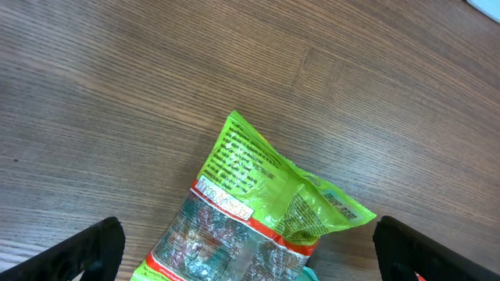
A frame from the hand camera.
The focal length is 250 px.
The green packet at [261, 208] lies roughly 9.7 cm from the fingertips.
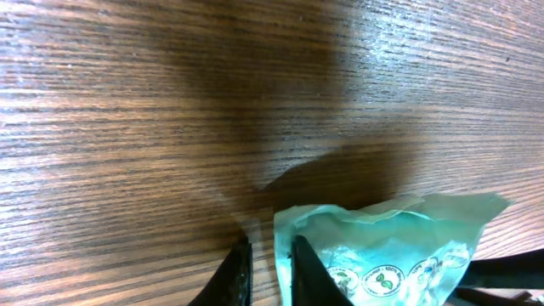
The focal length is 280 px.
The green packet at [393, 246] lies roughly 4.2 cm from the fingertips.
